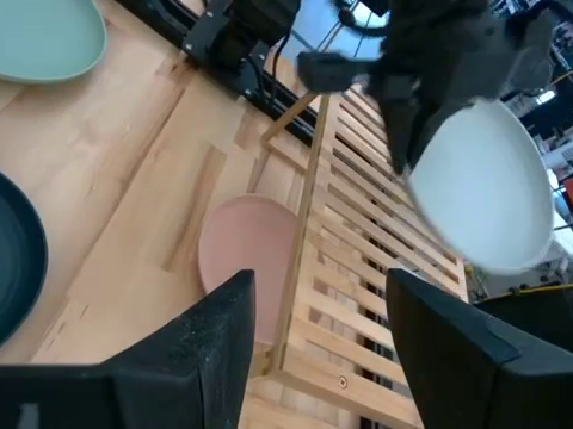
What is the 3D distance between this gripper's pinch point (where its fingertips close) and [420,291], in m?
0.029

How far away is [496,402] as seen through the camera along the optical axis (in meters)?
0.060

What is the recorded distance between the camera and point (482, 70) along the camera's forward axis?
0.787 feet

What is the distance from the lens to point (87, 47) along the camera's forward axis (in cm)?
46.3

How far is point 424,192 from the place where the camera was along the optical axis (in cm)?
37.1

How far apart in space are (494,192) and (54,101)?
1.582 ft

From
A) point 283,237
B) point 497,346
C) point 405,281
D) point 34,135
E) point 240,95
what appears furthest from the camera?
point 240,95

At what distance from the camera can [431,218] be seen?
33.0 centimetres

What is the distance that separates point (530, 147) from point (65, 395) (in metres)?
0.483

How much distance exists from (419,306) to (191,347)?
0.161 feet

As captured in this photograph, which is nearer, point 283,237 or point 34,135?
point 34,135

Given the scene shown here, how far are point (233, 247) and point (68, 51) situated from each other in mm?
298

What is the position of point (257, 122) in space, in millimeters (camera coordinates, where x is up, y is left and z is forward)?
(148, 47, 626)

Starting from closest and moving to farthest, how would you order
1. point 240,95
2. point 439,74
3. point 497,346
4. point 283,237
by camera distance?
point 497,346, point 439,74, point 283,237, point 240,95

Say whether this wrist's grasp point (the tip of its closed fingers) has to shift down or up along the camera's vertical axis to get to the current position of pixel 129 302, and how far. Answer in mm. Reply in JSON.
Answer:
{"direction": "down", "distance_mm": 67}

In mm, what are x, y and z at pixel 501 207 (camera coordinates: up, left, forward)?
(7, -222, 398)

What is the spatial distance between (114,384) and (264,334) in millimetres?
439

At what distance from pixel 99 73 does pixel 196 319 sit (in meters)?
0.493

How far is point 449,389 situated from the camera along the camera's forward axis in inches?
2.88

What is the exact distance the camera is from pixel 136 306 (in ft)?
1.267

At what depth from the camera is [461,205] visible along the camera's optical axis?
0.387 m

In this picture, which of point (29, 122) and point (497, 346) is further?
point (29, 122)

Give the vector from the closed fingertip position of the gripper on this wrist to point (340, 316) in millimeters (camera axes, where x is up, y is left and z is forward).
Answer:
(-65, -34, 212)

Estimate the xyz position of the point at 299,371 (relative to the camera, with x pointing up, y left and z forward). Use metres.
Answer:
(-0.110, -0.009, 0.272)

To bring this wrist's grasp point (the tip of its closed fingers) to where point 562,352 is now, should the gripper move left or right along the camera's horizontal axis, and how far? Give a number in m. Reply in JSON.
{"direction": "right", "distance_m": 0.034}

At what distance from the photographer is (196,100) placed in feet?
1.837

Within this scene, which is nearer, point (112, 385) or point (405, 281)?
point (112, 385)
